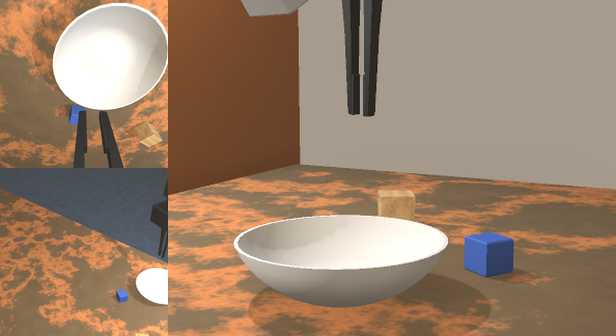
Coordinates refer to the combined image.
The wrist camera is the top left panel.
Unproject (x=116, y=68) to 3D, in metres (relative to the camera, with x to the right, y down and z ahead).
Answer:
(0.063, -0.030, 0.252)

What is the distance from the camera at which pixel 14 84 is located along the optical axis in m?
0.268

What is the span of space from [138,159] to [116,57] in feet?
1.337

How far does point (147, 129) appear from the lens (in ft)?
1.085

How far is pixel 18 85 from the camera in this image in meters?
0.270

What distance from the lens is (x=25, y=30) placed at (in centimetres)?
21.0

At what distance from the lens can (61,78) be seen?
222mm

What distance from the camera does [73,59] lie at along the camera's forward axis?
0.230 m

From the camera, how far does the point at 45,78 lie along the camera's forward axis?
0.864 ft

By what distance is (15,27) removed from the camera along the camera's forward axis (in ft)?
0.677

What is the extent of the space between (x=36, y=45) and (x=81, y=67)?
0.091 metres

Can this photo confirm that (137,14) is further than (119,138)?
No

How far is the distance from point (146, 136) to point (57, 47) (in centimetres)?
29.9

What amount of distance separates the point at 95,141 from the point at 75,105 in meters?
0.157

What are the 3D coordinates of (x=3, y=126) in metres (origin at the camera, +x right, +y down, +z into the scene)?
(-0.222, 0.115, 0.341)
